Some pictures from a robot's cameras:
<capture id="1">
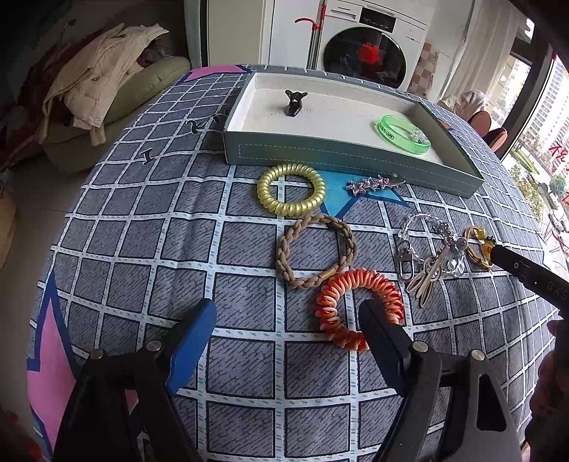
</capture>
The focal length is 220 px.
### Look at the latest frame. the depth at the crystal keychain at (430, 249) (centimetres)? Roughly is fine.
I'd say 16 centimetres.

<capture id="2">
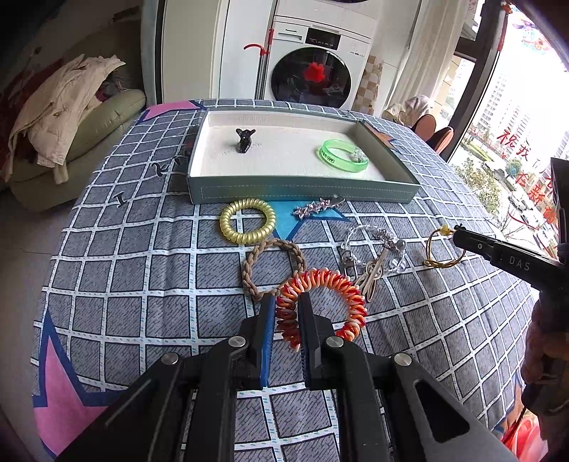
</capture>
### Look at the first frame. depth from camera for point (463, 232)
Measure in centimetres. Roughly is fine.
17 centimetres, roughly.

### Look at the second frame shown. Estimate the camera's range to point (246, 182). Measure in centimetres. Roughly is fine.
Estimated at 20 centimetres.

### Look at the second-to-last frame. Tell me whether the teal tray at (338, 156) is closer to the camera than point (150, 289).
no

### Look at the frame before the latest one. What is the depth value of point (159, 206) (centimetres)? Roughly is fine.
About 15 centimetres from the camera.

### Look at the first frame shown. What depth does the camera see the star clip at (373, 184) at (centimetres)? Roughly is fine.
Around 18 centimetres.

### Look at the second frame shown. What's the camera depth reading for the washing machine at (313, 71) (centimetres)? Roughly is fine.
Somewhere near 99 centimetres.

